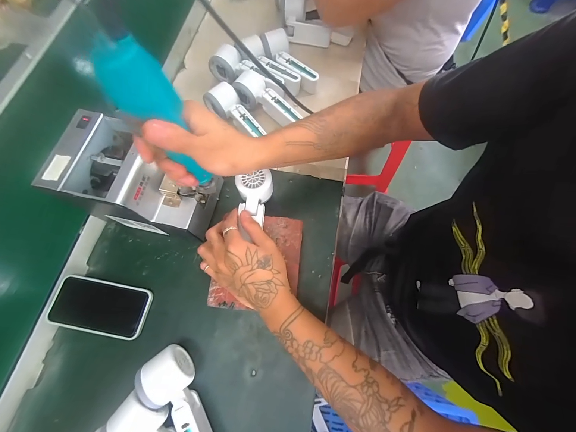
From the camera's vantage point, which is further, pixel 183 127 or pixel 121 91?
pixel 183 127

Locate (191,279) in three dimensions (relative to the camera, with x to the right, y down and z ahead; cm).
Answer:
(-16.2, 10.7, 40.7)

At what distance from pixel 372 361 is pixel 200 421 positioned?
237mm

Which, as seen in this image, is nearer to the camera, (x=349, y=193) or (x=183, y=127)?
(x=183, y=127)

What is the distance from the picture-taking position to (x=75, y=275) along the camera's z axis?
396mm

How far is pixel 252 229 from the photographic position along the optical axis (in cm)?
34.3

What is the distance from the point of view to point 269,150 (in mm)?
309

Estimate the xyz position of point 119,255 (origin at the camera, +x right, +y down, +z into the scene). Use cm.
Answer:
(-28.8, 6.7, 41.5)

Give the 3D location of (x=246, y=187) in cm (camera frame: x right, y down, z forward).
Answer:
(-6.5, -4.3, 37.3)

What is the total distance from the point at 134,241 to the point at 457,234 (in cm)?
49.0

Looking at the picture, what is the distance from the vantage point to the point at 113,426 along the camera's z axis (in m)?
0.293

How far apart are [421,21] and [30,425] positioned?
3.219ft

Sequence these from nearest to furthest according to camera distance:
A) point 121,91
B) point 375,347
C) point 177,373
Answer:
1. point 121,91
2. point 177,373
3. point 375,347

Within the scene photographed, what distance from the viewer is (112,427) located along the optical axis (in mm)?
292

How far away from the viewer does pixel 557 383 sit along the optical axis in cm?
19.9

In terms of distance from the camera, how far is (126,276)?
1.325 ft

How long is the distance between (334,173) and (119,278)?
415 millimetres

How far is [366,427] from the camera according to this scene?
0.867 ft

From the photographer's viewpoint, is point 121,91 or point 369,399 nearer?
point 121,91

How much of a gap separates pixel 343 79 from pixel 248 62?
0.684 ft

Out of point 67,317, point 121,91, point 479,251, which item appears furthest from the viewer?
point 67,317

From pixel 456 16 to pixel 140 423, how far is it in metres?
0.905

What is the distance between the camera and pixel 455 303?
29.8 cm
